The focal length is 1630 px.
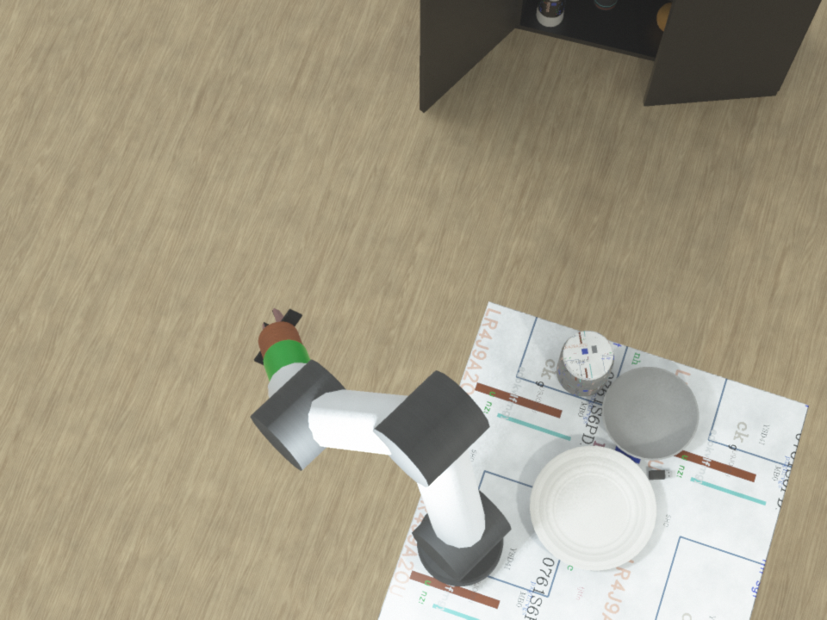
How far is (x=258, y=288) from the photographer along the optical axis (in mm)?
3445

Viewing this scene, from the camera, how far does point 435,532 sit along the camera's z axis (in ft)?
8.016

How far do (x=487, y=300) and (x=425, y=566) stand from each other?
981mm

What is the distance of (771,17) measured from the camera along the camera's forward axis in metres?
3.242

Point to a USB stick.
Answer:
(660, 474)

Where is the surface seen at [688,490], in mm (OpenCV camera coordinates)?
(444, 291, 2627)

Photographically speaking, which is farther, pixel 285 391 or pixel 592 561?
pixel 592 561

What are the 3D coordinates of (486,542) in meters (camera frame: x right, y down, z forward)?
(0.110, 0.352, 2.463)

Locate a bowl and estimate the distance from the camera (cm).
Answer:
[650, 413], 266.4 cm

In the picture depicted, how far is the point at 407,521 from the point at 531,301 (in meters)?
0.537

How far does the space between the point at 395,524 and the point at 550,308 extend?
0.563m

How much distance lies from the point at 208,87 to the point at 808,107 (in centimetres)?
132.3

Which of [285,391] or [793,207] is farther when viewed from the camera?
[793,207]

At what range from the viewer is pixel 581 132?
356.3 centimetres

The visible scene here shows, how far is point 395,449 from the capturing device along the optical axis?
2078 millimetres

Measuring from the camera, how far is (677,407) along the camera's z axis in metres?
2.662

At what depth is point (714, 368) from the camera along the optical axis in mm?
3387

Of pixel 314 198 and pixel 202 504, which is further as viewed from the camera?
pixel 314 198

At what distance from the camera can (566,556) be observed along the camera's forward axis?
257.1cm
